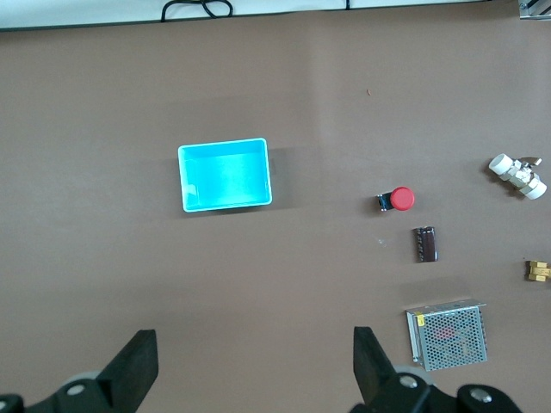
Tell me if the cyan box @ 225,205 is further right than the fingers.
no
What depth does the camera see the cyan box @ 225,205 at, in cm? A rough figure will do.
59 cm
